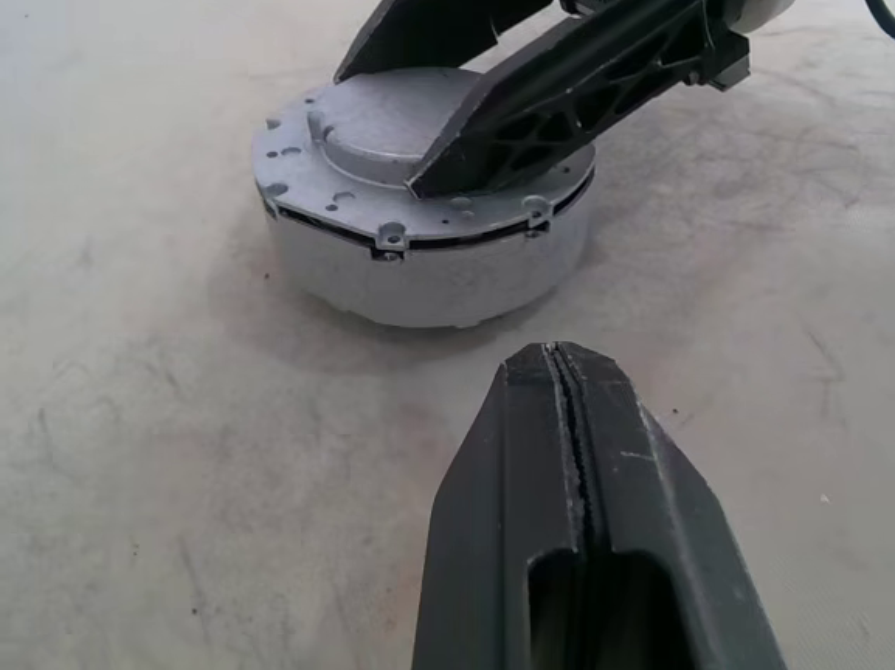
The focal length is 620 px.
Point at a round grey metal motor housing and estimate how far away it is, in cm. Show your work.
Location: (397, 259)
Endpoints: (262, 197), (590, 197)
Size in pixels = 590 - 262 = 328 px
Physical size ≈ 8.0 cm
Depth = focal length · physical size / size in pixels = 620 · 8.0 / 328 = 15.1 cm
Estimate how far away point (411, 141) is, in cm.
14.9
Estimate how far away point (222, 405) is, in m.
0.147
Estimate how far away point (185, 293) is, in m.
0.172
